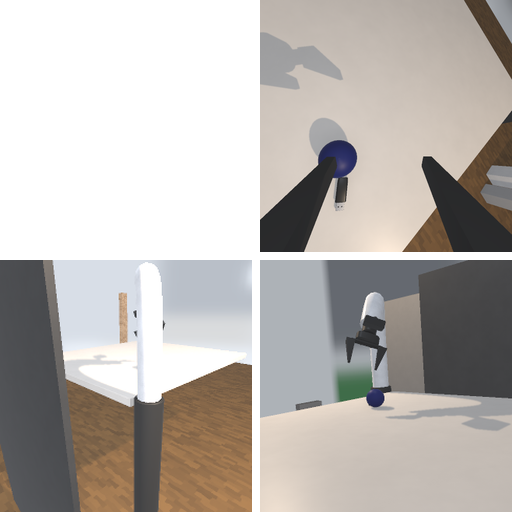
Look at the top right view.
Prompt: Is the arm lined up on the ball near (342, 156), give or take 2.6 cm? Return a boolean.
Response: False

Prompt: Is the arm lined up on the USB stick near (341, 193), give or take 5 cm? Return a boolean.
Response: False

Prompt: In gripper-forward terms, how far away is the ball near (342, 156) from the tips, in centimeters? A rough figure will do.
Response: Roughly 5 cm

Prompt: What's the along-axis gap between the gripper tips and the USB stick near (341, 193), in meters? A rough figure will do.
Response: Roughly 0.05 m

